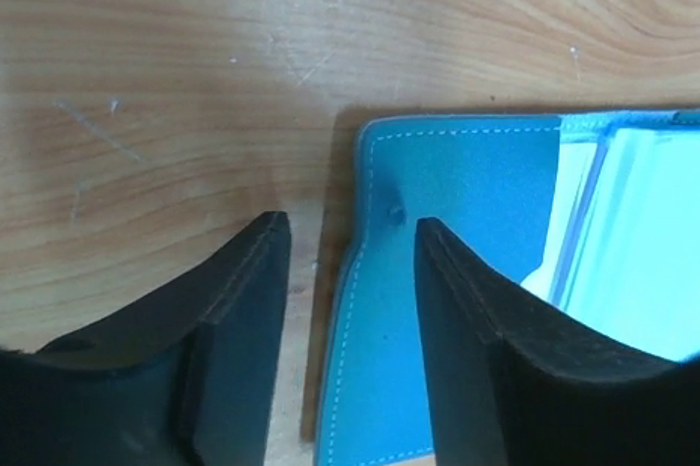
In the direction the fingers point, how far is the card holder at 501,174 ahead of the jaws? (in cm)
1.8
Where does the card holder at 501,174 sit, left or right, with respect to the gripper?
right
